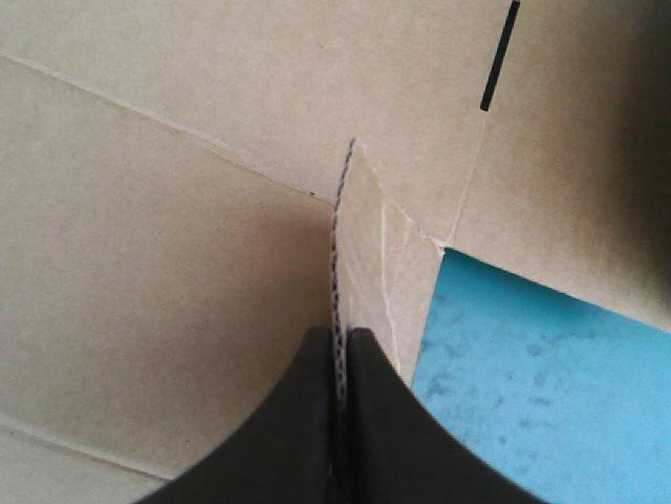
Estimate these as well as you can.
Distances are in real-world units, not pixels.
The distance separating point (253, 276) and point (574, 89) is roughly 17.3 cm.
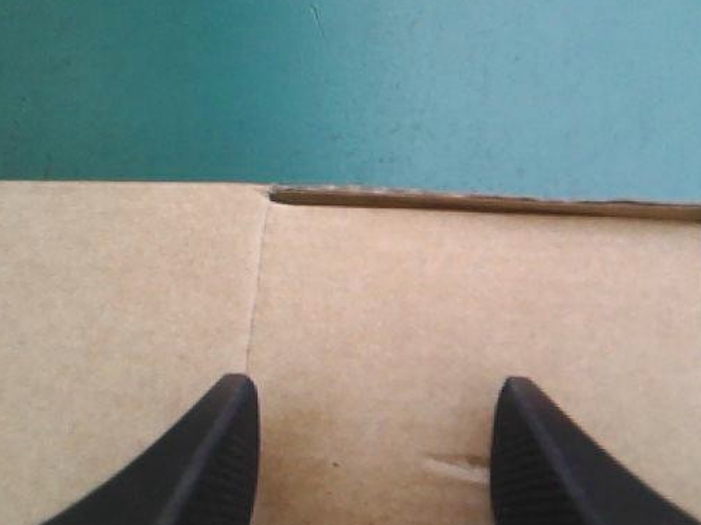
The distance separating point (266, 73) and point (232, 270) is roughly 22.5 cm.
